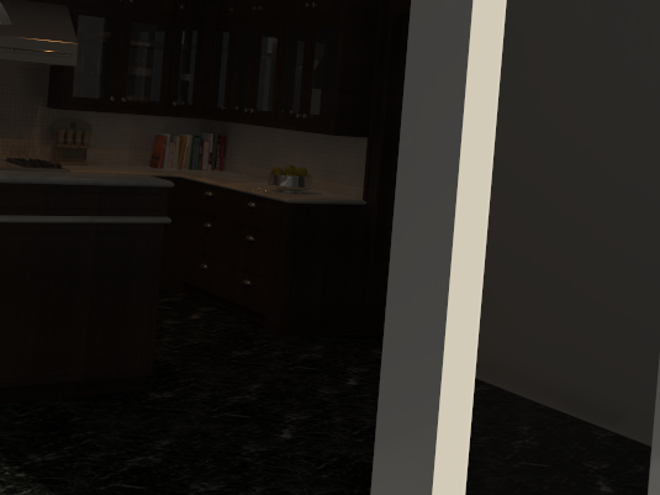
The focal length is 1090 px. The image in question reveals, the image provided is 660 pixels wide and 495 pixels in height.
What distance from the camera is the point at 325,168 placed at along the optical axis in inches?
312

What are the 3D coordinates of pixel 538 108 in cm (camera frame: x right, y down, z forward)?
(118, -78, 606)

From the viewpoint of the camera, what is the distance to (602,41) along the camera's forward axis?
18.5ft

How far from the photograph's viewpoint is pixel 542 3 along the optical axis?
6.01 meters

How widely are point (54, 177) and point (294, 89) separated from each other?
109 inches

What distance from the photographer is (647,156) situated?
5.41 m

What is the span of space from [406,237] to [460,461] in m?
0.35

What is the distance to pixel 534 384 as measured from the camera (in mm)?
6130

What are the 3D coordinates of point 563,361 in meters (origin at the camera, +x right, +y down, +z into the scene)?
(1.26, 0.61, 5.94)

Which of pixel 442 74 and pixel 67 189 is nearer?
pixel 442 74

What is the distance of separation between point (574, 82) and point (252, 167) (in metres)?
3.62

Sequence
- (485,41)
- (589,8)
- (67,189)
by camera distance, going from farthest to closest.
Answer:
1. (589,8)
2. (67,189)
3. (485,41)

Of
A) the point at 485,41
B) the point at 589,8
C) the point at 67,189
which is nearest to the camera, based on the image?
the point at 485,41

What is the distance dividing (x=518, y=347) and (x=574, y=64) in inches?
64.1

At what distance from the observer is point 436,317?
1689mm

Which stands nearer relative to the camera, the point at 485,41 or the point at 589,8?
the point at 485,41

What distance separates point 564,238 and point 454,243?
4392mm

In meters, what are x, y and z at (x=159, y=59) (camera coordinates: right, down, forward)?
(-1.36, -1.50, 8.65)

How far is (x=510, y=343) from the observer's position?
6295 mm

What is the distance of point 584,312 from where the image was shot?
580 centimetres

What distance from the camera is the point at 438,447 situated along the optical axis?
1.70m

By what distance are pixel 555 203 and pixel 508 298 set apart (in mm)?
666
